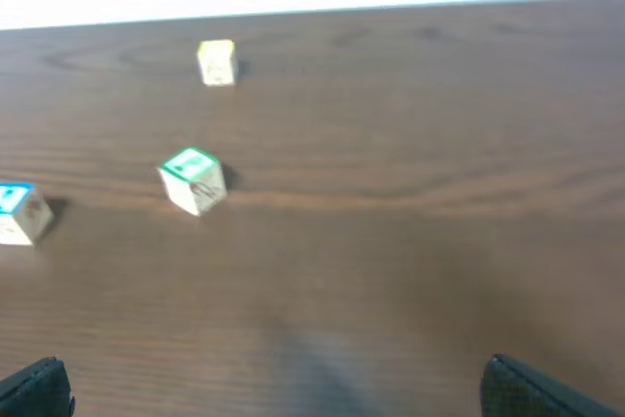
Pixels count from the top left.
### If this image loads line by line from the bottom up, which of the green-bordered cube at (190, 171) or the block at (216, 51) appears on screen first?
The green-bordered cube

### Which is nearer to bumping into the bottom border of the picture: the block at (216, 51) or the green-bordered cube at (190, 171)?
The green-bordered cube

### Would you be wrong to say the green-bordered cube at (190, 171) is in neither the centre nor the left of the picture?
Yes

